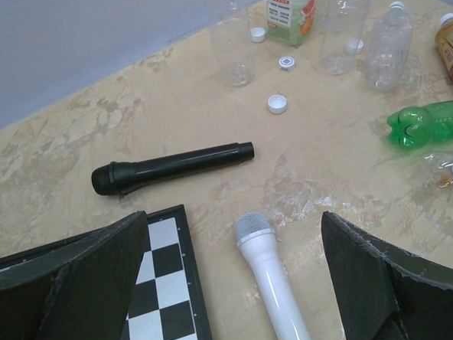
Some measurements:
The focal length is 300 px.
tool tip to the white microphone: 0.21 metres
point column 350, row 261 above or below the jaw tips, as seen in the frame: below
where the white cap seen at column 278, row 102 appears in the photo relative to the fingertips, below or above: above
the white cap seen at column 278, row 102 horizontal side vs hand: right
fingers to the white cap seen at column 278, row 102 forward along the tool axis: 0.33 metres
